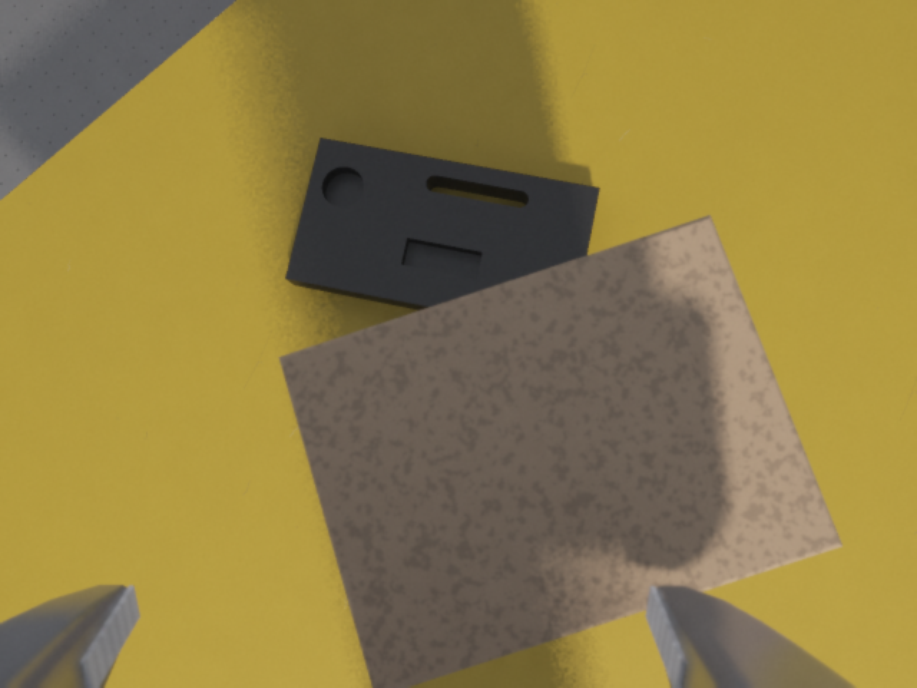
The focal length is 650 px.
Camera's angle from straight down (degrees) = 9°
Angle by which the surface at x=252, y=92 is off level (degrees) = 0°
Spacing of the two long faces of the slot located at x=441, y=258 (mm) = 14 mm
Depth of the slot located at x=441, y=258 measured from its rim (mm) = 7 mm
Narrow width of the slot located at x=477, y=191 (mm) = 9 mm
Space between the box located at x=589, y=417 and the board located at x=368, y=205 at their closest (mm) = 6 mm
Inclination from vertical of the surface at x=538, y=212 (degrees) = 90°
